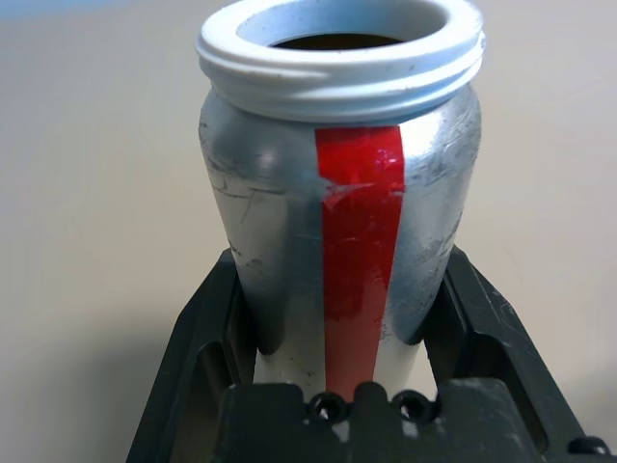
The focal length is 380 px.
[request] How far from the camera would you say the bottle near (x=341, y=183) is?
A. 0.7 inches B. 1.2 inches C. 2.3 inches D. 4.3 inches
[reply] C
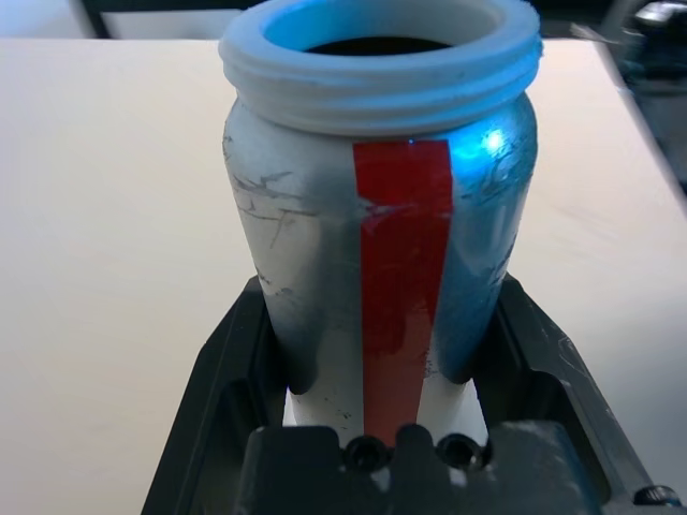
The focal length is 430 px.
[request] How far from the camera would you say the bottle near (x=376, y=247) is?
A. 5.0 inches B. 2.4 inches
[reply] B
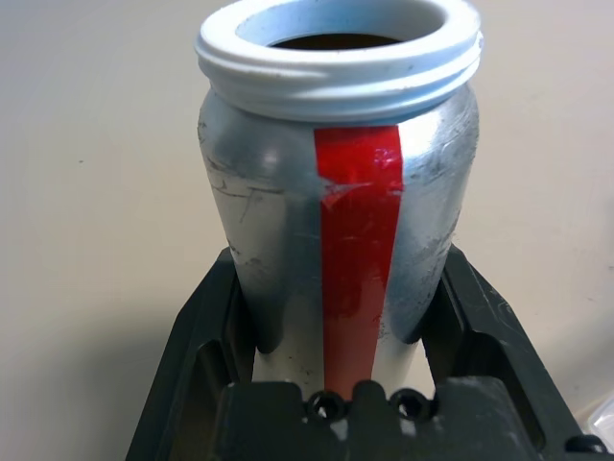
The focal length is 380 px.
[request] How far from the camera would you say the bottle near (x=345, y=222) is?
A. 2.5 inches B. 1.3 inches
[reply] A
